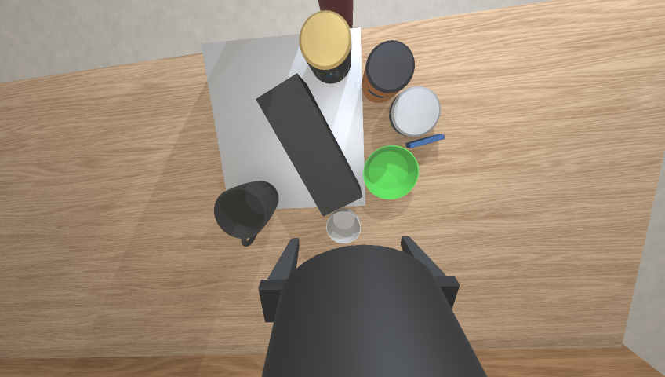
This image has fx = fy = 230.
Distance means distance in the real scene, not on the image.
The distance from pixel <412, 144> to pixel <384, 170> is 7.0 cm.
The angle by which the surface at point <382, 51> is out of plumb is 89 deg.
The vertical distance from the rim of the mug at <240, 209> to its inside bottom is 10.1 cm.
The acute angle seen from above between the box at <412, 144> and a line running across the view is 16 deg.
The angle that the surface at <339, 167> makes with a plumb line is 90 deg.
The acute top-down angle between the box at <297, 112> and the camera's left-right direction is 62 deg.
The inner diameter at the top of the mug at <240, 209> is 8.9 cm.
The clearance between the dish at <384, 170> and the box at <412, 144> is 0.6 cm.
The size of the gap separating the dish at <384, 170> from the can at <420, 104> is 2.2 cm.
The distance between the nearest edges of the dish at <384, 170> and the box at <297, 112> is 1.2 cm.
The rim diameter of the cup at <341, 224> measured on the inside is 6.4 cm.
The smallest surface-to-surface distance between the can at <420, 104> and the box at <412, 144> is 0.8 cm.
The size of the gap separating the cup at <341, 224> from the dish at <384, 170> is 5.2 cm.
